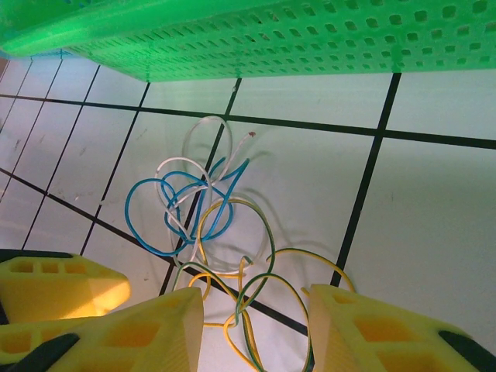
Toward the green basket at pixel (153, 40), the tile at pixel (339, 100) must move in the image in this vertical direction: up.
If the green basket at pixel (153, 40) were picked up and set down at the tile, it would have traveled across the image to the right.
